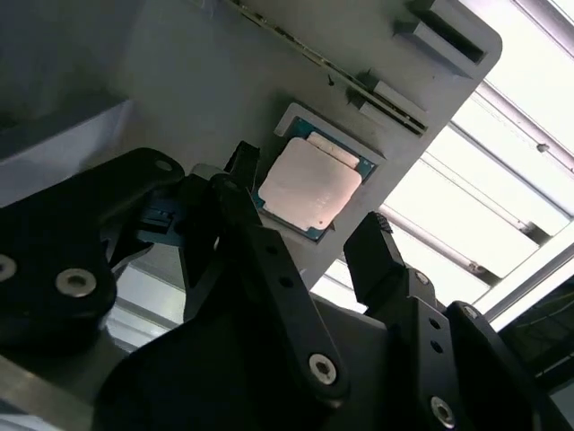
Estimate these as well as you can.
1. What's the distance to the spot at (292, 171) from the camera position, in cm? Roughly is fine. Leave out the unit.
18
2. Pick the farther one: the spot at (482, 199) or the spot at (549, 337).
spot at (549, 337)
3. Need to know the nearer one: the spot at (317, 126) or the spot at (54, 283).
spot at (54, 283)
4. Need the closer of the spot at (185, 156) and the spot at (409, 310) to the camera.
spot at (409, 310)
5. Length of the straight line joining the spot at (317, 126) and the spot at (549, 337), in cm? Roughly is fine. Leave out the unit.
162
